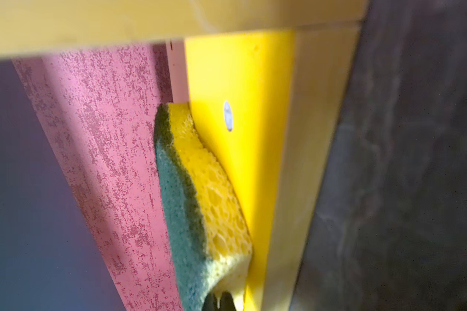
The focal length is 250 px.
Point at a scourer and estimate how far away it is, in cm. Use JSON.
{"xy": [208, 232], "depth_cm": 8.6}
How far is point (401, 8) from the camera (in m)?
0.036
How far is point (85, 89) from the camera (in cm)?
34.9
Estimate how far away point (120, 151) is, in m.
0.415
